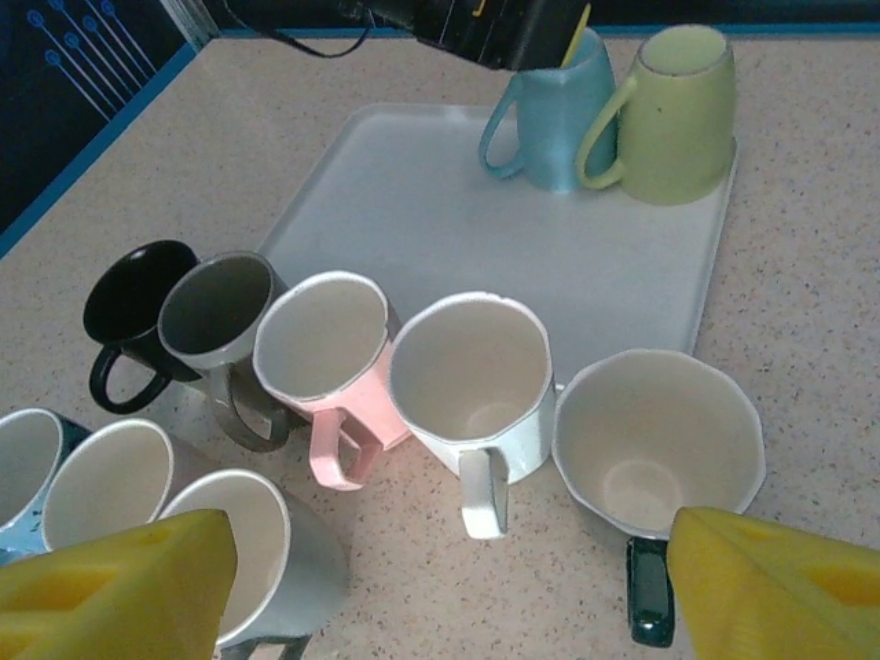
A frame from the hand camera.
Prompt: If someone behind the camera can't find the pink handle, should I say check to the right or left of the light blue mug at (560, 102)?
Response: left

Prompt: Interpolating halfway from the light blue mug toward the pink handle, is the new point to the left or right of where you started?
Response: left

Prompt: Which of the light blue mug or the pink handle survives longer if the picture is cropped downward from its top?
Response: the pink handle

